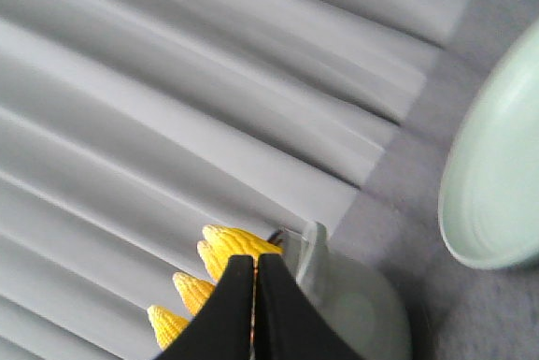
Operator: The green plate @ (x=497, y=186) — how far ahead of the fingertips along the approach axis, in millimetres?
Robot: Around 230 millimetres
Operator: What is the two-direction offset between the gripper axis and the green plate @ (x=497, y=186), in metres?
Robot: Right by 0.190 metres, down by 0.069 metres
